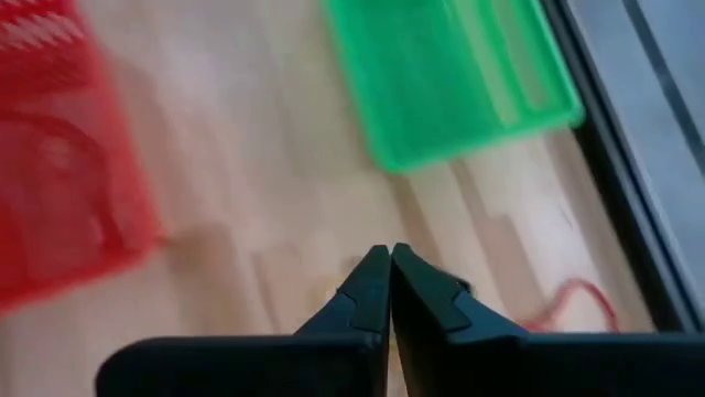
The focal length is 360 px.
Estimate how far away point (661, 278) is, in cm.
22.6
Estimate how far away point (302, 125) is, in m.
0.219
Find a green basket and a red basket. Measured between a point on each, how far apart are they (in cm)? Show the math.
Green basket: pixel (458, 76), depth ≈ 24.0 cm
Red basket: pixel (79, 225), depth ≈ 18.7 cm
Offset in the image plane ≈ 23.5 cm
Depth offset = 24.0 - 18.7 = 5.3 cm
Distance = √(offset in the image plane² + depth offset²) = √(23.5² + 5.3²) = 24.1 cm
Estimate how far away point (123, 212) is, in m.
0.192
